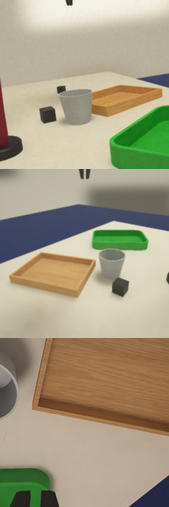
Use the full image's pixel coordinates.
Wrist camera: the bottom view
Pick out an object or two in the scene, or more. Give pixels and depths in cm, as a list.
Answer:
- tray [129, 367]: 42.2 cm

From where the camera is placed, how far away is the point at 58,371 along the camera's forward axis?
0.413 metres

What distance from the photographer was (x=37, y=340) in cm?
38.9

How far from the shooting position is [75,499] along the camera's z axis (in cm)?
56.0

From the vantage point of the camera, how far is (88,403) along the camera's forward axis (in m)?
0.445

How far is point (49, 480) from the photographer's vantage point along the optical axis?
52.1cm

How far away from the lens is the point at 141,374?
43.1cm

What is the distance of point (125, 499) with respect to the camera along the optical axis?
1.879 ft

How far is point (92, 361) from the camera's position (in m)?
0.411

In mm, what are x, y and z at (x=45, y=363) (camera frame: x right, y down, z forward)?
(-53, -79, 380)
